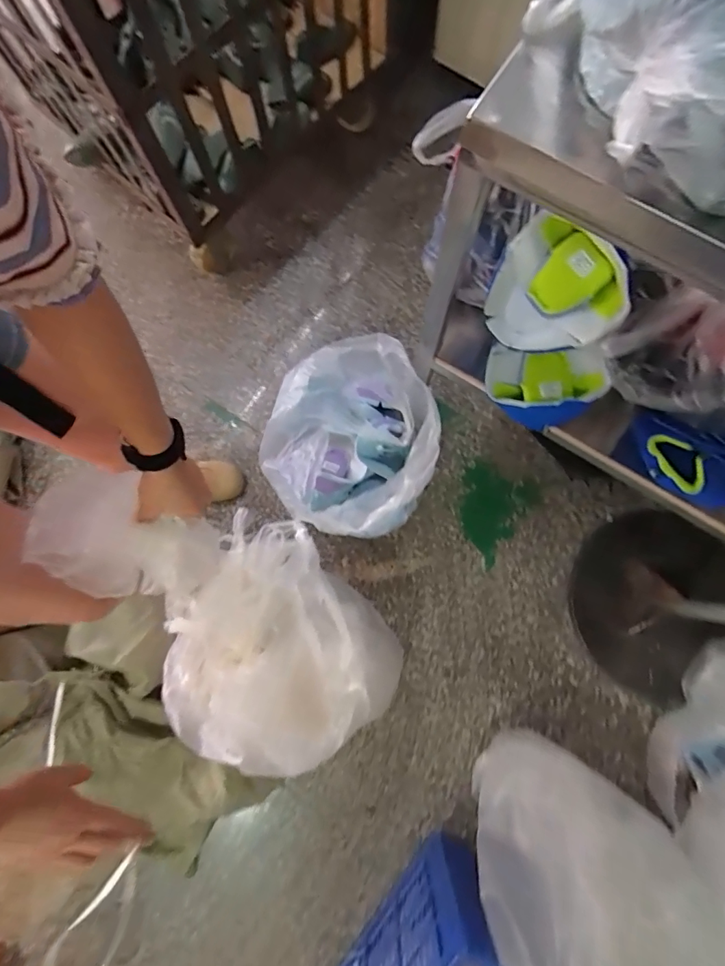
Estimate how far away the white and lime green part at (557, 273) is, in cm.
62.4
